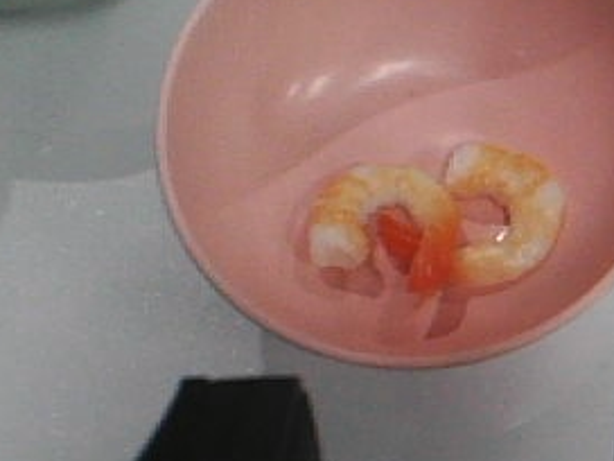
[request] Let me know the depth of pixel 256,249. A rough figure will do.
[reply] Roughly 309 mm.
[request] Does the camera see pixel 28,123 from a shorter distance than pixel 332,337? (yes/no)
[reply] No.
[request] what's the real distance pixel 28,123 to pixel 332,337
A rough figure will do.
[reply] Roughly 140 mm.
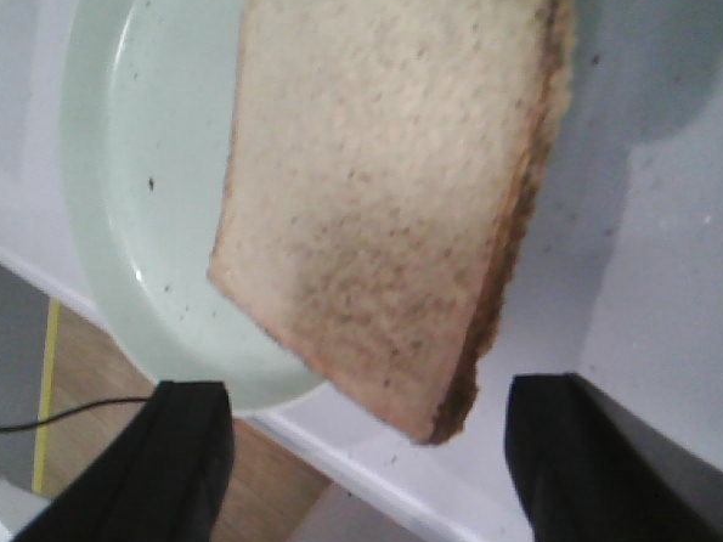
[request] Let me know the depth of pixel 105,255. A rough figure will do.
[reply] Roughly 256 mm.
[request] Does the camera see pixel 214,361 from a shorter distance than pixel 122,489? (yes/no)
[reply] No.
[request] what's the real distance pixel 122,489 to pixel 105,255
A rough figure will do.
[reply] Roughly 185 mm.
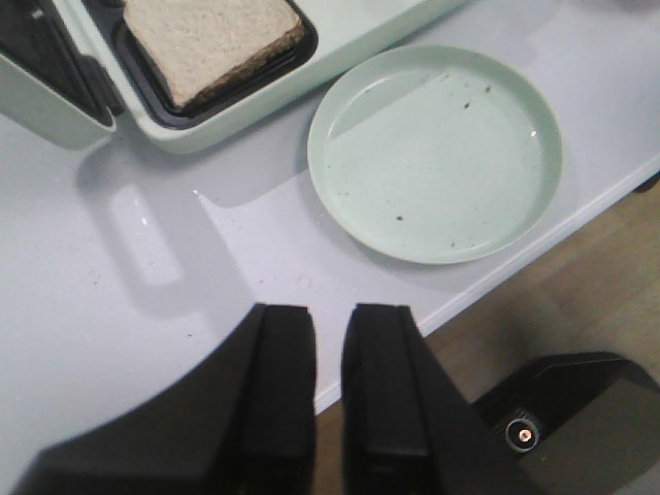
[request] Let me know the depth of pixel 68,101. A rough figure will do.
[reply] Roughly 276 mm.
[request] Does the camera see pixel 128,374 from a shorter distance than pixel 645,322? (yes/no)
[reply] Yes.
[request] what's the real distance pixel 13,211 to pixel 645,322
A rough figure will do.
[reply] Roughly 1160 mm.
